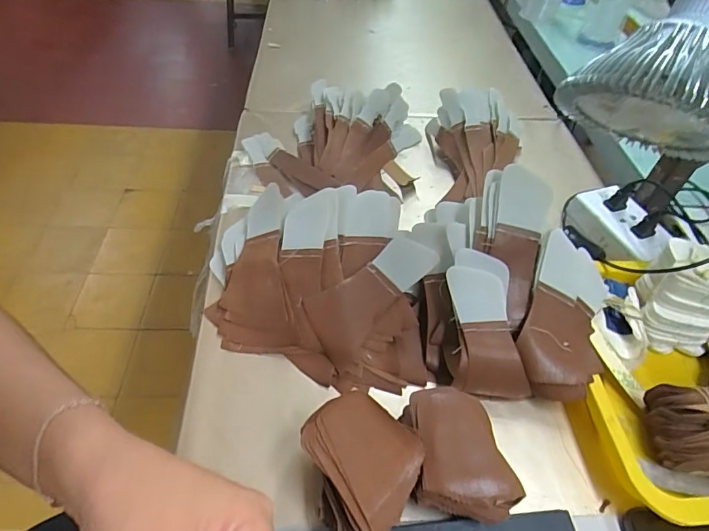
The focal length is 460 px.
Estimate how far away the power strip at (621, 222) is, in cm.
57.1
